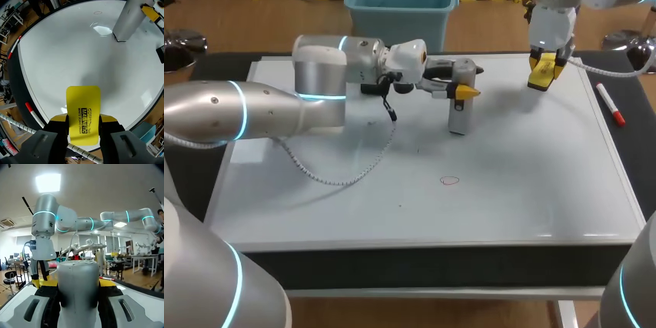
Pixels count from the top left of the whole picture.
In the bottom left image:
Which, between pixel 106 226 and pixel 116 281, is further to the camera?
pixel 106 226

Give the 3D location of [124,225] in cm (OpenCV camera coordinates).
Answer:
(270.0, -132.1, 385.8)

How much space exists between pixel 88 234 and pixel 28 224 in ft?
13.100

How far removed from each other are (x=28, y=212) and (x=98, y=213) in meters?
2.945

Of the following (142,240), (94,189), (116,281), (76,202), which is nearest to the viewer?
(116,281)

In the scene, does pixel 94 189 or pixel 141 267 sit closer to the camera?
pixel 94 189

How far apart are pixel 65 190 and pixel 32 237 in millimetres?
3911

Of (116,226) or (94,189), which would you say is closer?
(94,189)

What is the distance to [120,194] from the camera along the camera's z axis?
5.099 feet

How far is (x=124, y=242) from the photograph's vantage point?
468.4 cm

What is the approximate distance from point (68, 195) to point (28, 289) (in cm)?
229.1

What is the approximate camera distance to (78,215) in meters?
3.041

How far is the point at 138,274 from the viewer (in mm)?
2226

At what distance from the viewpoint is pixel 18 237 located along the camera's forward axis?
3640 millimetres

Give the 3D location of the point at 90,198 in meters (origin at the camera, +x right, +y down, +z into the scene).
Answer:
(0.270, -1.512, 1.905)

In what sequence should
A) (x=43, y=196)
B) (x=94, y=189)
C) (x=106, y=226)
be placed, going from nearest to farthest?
(x=43, y=196) → (x=106, y=226) → (x=94, y=189)

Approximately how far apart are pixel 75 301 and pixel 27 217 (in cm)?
359.6

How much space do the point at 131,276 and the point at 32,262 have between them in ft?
10.093

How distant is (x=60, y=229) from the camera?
35.0cm

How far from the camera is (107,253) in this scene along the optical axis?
16.630 feet

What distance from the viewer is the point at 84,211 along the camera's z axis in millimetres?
2731

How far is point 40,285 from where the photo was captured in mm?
227

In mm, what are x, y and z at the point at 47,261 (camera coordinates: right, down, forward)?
(-152, 67, 284)
